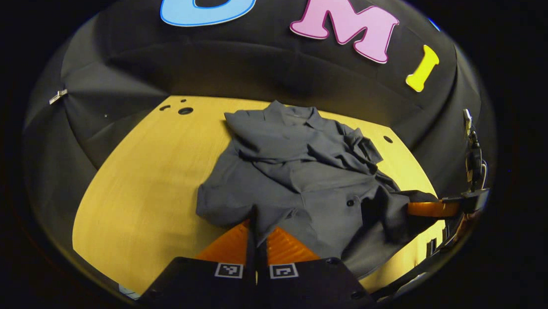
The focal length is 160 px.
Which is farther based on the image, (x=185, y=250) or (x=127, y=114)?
(x=127, y=114)

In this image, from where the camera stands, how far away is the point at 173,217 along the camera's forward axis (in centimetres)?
21.4

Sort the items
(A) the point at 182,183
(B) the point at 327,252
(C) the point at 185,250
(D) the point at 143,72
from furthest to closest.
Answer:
(D) the point at 143,72, (A) the point at 182,183, (B) the point at 327,252, (C) the point at 185,250

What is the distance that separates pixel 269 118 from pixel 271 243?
1.533ft

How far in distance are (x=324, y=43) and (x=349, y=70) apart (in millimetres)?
145

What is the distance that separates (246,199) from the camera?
0.273 metres

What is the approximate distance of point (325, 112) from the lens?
0.643 meters

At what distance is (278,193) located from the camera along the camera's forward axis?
295 mm

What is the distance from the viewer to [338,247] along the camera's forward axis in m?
0.224

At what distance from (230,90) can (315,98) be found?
1.074 ft

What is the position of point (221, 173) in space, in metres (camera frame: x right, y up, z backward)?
(-0.106, -0.044, -0.307)

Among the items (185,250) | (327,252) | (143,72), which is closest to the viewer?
(185,250)

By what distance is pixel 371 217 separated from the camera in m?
0.262

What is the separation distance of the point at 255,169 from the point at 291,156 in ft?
0.271

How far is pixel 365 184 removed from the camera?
0.332 meters

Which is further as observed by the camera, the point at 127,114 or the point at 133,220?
the point at 127,114

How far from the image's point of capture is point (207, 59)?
0.399 metres

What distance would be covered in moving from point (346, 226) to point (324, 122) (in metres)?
0.418

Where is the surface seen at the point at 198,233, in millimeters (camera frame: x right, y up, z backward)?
(-118, -148, -207)

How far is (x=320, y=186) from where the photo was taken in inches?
12.26

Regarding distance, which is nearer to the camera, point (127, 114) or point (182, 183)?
point (182, 183)

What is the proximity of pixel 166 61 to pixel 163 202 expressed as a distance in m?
0.519

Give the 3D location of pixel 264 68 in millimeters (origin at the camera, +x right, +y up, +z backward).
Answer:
(-24, 321, -454)
